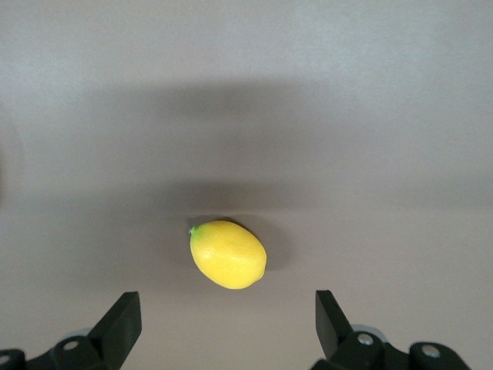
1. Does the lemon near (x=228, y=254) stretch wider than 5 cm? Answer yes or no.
yes
